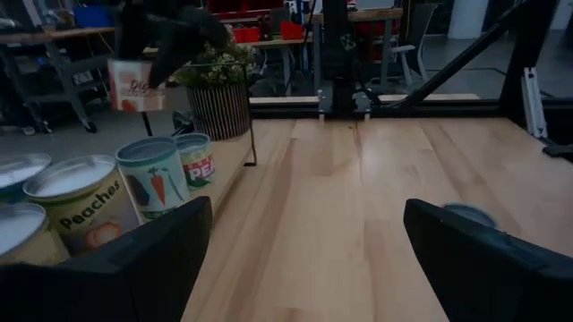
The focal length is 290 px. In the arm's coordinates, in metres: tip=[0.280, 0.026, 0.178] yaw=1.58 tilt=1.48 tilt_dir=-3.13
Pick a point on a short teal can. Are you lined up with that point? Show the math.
Short teal can: at (148, 157)
Where the gripper would land if lowered straight down: below the picture
Error right in the picture ~ -0.156 m
Error up in the picture ~ 0.178 m
Picture right, in the arm's axes = (cos(yaw), sin(yaw)) = (cos(1.58), sin(1.58)) = (-0.009, 1.000)
Picture up, in the arm's axes = (-sin(yaw), cos(yaw)) = (-1.000, -0.009)
Move = error right * picture right + error up * picture up = -0.156 * (-0.009, 1.000) + 0.178 * (-1.000, -0.009) = (-0.177, -0.158) m
New position = tip + move = (0.280, 0.026) + (-0.177, -0.158) = (0.103, -0.132) m
Distance to move = sqrt((-0.177)**2 + (-0.158)**2) = 0.237 m
Lined up (within 0.02 m)? 0.237 >= 0.02, so no
